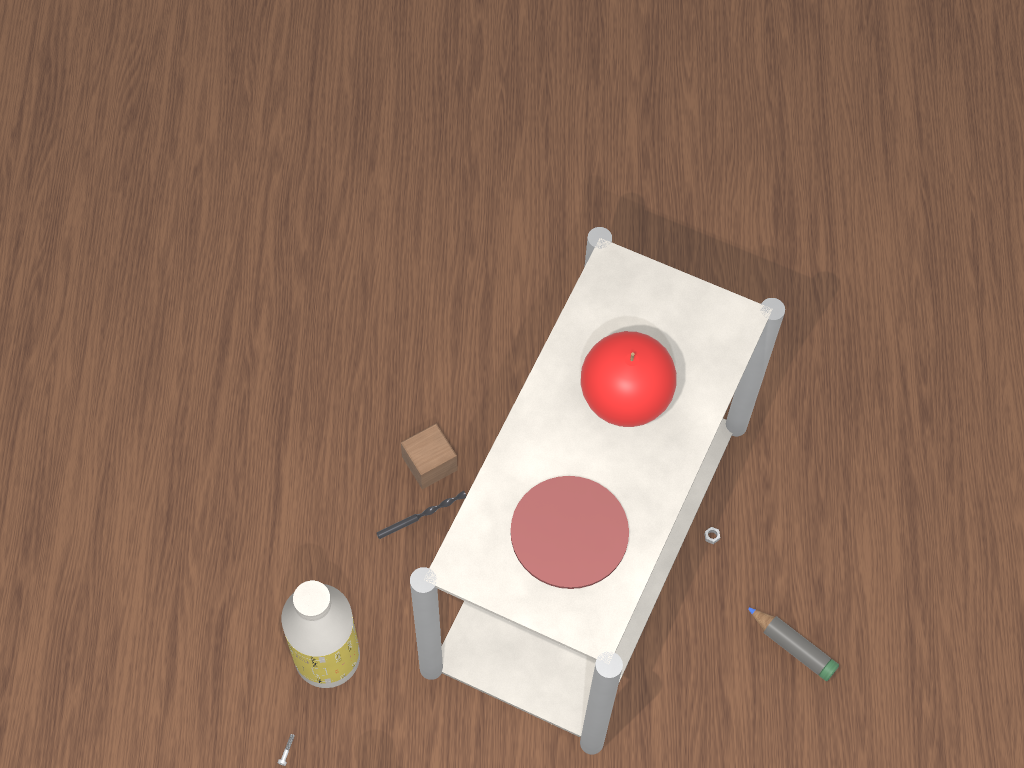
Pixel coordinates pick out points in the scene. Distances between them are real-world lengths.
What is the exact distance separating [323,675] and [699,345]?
432 mm

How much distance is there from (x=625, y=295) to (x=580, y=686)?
356 mm

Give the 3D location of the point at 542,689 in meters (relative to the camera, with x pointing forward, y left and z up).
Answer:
(1.603, -0.027, -0.269)

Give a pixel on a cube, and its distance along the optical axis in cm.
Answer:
(429,456), 166.0 cm

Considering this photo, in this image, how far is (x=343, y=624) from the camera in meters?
1.50

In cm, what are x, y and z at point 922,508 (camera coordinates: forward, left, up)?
(168.6, -38.1, -11.5)

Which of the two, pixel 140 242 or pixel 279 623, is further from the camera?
pixel 140 242

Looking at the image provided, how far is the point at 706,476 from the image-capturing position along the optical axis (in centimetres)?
169.1

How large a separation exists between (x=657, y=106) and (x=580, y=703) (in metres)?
0.63

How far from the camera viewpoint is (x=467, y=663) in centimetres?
161.2

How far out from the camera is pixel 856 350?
5.756 feet

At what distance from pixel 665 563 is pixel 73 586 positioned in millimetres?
536

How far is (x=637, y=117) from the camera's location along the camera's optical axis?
186.4 centimetres

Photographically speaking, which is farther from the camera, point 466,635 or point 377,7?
point 377,7

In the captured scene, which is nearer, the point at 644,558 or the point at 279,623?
the point at 644,558

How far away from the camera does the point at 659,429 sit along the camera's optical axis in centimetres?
145.3

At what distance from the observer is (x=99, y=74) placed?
1.88 m

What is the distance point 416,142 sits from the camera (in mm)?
1847
